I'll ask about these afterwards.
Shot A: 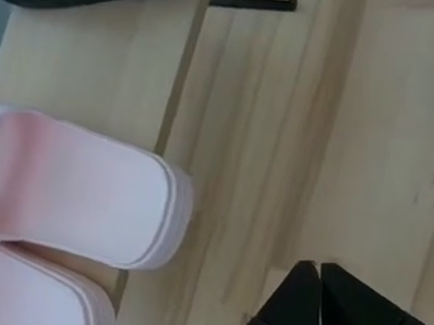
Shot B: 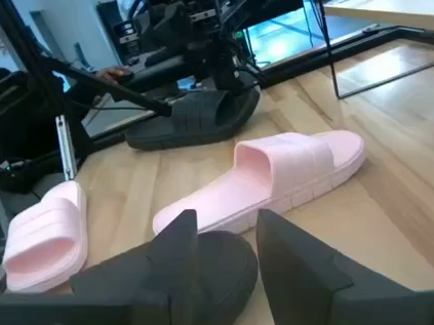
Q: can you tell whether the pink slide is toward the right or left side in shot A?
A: Left.
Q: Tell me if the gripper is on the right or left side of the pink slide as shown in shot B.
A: Right.
